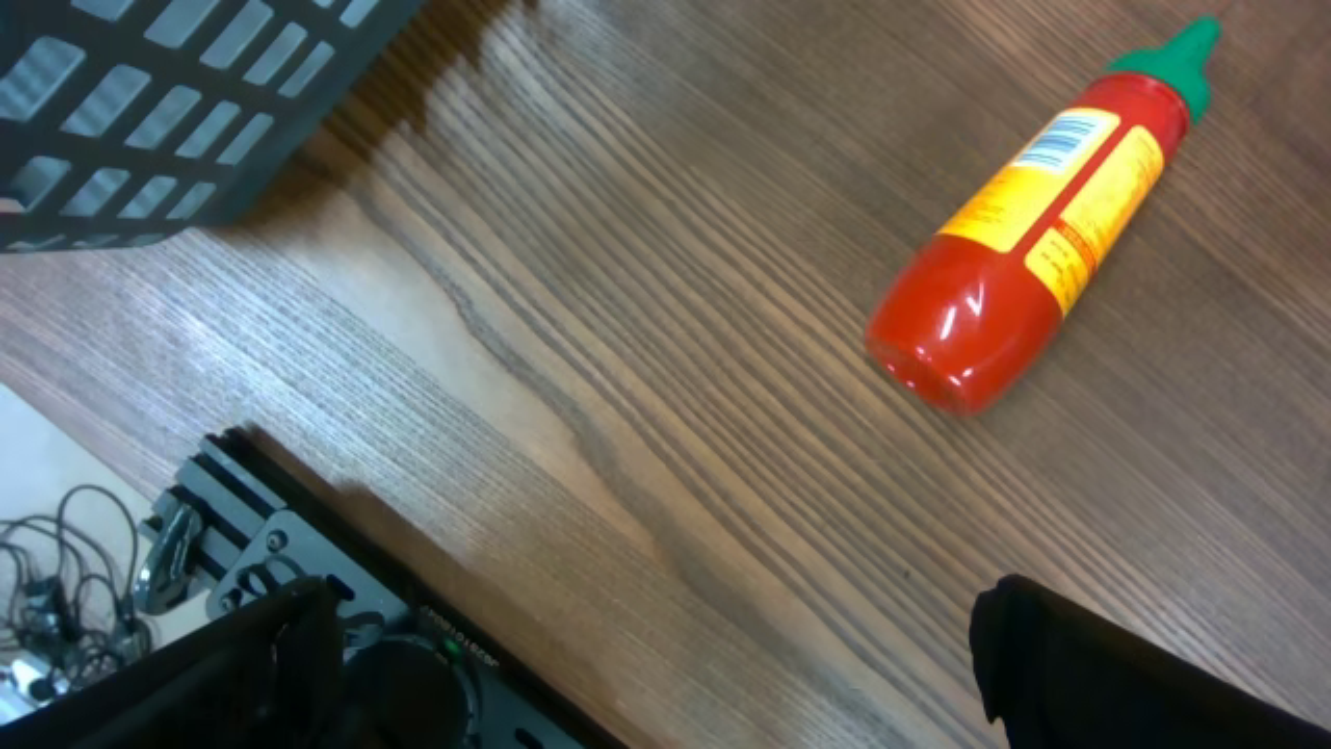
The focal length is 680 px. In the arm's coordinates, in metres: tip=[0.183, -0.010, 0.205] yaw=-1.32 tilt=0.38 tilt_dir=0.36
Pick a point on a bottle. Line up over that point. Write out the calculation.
Bottle: at (978, 302)
Where the gripper would land: (685, 410)
Offset right in the picture ≈ 0.110 m
Offset up in the picture ≈ 0.049 m
Picture right, in the arm's axes = (cos(yaw), sin(yaw)) = (cos(-1.32), sin(-1.32)) = (0.248, -0.969)
Picture up, in the arm's axes = (-sin(yaw), cos(yaw)) = (0.969, 0.248)
Move = offset right × picture right + offset up × picture up = 0.110 × (0.248, -0.969) + 0.049 × (0.969, 0.248) = (0.075, -0.094) m
Goal = tip + move = (0.183, -0.010) + (0.075, -0.094) = (0.258, -0.104) m
Length of the move = √(0.075² + (-0.094)²) = 0.120 m
Lined up to begin with (within 0.02 m)? 0.120 ≥ 0.02, so no
